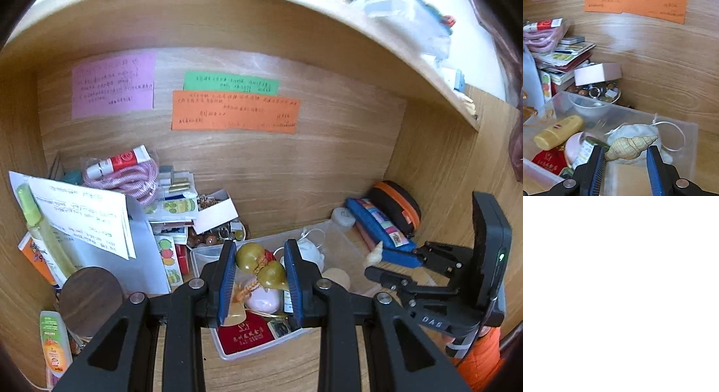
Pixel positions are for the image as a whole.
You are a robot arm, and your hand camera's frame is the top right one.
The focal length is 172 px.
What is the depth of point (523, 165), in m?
0.20
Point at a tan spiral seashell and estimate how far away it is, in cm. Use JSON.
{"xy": [630, 145], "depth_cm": 12.7}
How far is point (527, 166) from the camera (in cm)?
19.0
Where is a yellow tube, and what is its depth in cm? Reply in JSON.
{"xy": [558, 133], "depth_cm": 26.5}
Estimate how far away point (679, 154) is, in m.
0.28
